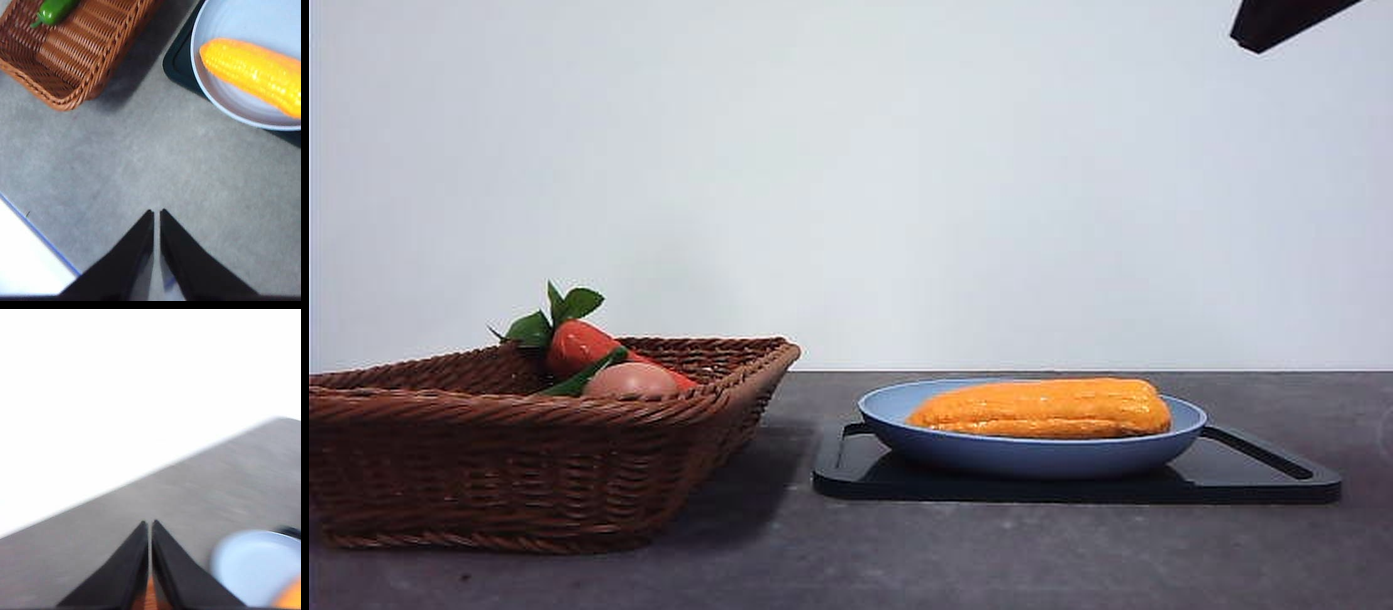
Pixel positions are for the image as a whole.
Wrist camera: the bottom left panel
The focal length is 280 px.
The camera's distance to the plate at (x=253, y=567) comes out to 54 centimetres.
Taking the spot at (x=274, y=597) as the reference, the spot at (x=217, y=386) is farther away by 41 centimetres.
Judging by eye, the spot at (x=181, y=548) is 10 centimetres from the camera.
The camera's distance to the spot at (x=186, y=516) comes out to 68 centimetres.
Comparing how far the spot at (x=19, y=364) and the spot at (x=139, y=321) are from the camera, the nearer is the spot at (x=19, y=364).
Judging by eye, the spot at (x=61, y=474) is 70 centimetres from the camera.
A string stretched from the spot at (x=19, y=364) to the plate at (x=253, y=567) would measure 59 centimetres.
